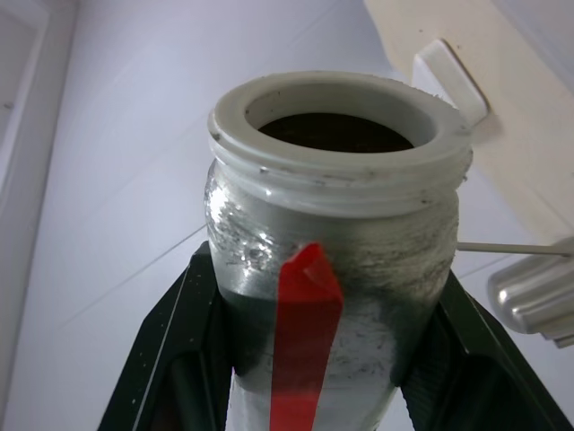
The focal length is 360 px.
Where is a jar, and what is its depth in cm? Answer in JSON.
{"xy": [336, 260], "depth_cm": 5.4}
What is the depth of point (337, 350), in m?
0.061
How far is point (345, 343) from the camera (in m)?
0.060
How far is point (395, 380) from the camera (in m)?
0.073
